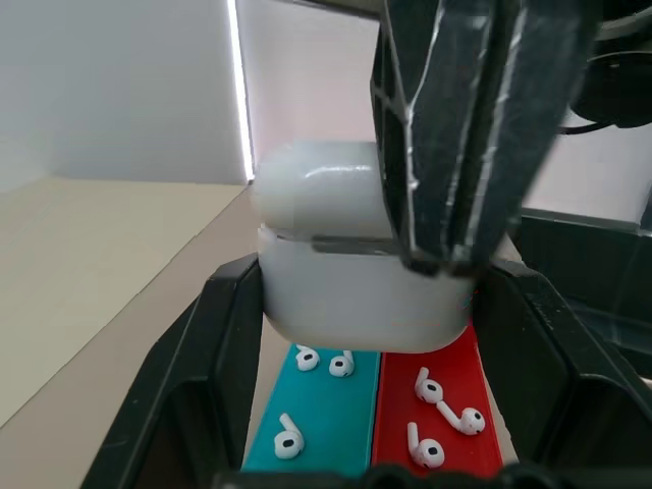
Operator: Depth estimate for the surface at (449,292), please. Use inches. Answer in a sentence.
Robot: I'd say 3.3 inches.
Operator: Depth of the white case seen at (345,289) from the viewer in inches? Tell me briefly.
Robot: 3.5 inches, roughly.
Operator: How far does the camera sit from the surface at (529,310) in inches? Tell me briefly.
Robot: Maybe 2.7 inches.
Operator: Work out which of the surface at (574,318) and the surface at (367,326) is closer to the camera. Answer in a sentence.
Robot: That's the surface at (574,318).
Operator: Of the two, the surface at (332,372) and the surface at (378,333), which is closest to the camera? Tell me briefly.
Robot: The surface at (378,333), by the look of it.
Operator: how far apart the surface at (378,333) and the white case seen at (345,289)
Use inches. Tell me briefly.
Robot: Roughly 0.5 inches.
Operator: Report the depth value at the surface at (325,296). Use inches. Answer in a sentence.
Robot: The depth is 3.6 inches.
